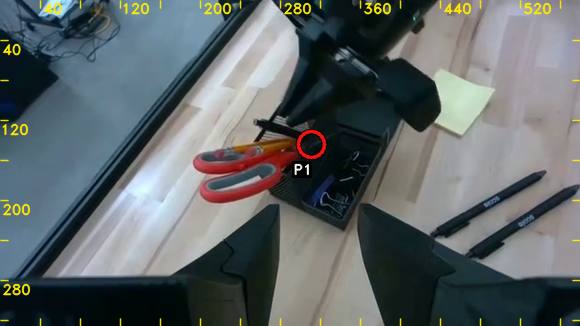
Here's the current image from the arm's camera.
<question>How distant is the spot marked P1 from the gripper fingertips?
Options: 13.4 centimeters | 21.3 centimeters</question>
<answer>21.3 centimeters</answer>
